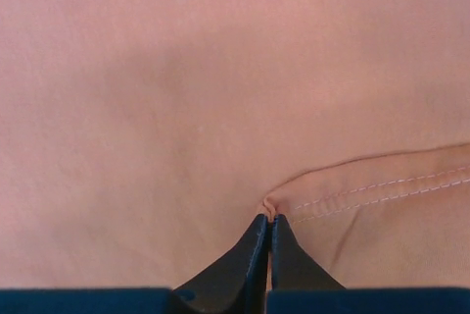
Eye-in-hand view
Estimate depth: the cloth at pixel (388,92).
14.5 centimeters

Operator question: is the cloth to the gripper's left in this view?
no

